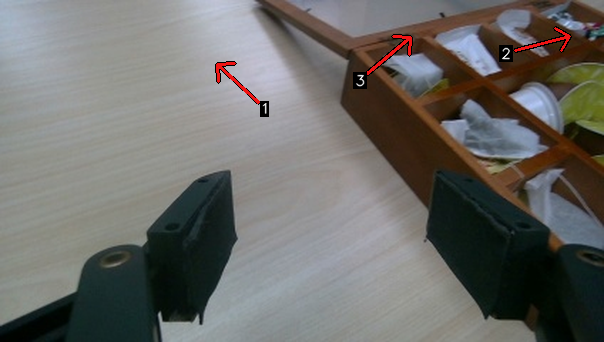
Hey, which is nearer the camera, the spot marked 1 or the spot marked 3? The spot marked 3.
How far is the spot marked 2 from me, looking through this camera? 257 mm.
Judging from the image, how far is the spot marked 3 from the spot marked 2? 142 mm.
